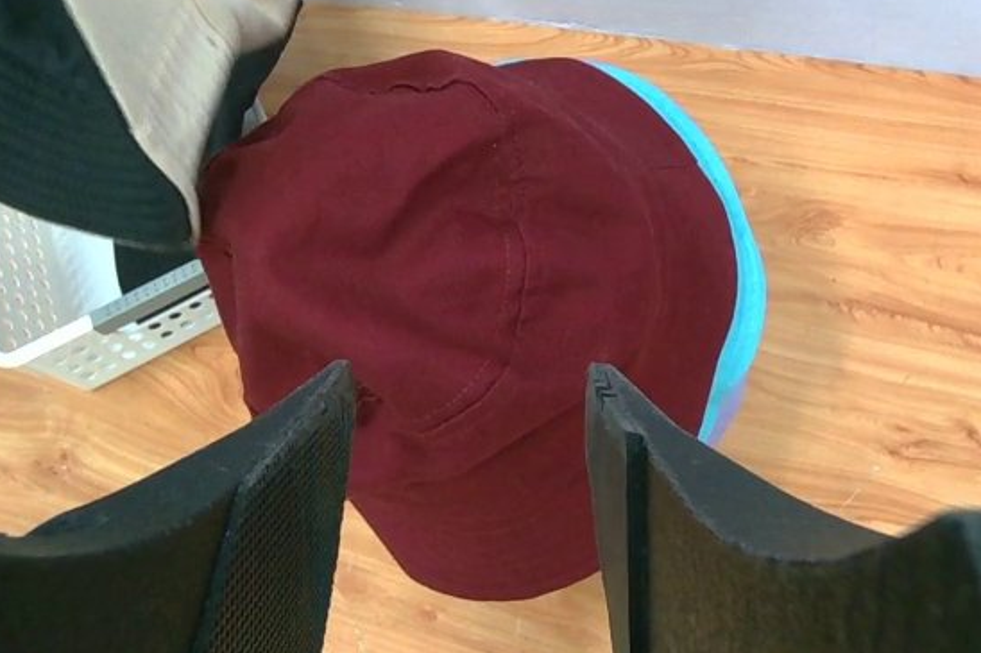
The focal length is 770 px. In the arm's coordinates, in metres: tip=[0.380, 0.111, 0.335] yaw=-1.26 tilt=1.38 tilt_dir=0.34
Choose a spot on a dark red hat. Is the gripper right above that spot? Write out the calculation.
Dark red hat: pixel (469, 233)
Going straight down, the gripper lands at: (551, 546)
Offset right in the picture ≈ -0.014 m
Offset up in the picture ≈ 0.077 m
Picture right, in the arm's axes = (cos(yaw), sin(yaw)) = (cos(-1.26), sin(-1.26)) = (0.306, -0.952)
Picture up, in the arm's axes = (-sin(yaw), cos(yaw)) = (0.952, 0.306)
Move = offset right × picture right + offset up × picture up = -0.014 × (0.306, -0.952) + 0.077 × (0.952, 0.306) = (0.069, 0.037) m
New position = tip + move = (0.380, 0.111) + (0.069, 0.037) = (0.449, 0.148) m
Length of the move = √(0.069² + 0.037²) = 0.078 m
Lined up (within 0.02 m)? 0.078 ≥ 0.02, so no
